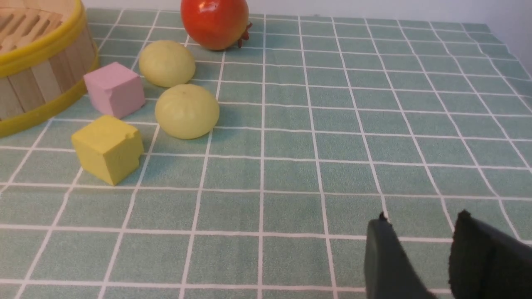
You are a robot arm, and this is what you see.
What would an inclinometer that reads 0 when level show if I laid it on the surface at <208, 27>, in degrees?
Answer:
~79 deg.
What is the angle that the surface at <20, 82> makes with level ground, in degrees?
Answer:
~89 deg.
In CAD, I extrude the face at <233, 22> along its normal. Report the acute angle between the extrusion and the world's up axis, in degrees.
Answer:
~86 deg.
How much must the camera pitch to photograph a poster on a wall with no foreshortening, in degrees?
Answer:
~42 deg.
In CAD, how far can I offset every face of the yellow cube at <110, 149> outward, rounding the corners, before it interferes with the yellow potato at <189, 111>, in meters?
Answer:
~0.029 m.
